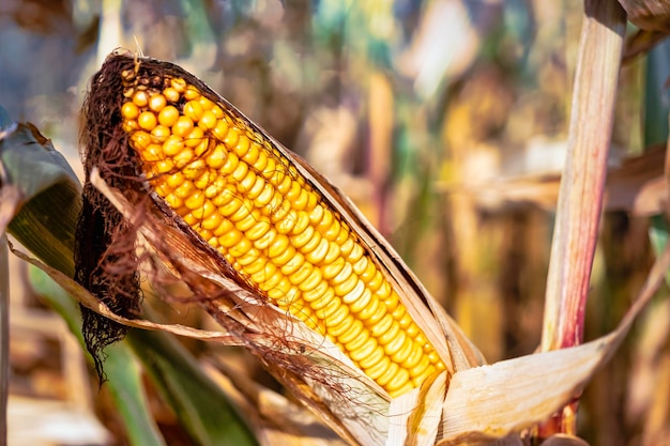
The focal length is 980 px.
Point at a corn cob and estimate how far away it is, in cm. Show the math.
Position in the image: (272, 228)
Edges: (124, 74), (423, 379)
Apparent size = √((423 - 124)² + (379 - 74)²) = 427 px
Real size ≈ 17.0 cm
Depth = focal length · real size / apparent size = 980 · 17.0 / 427 = 39.0 cm
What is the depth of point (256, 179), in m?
0.39
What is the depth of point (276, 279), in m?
0.40
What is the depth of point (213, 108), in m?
0.38
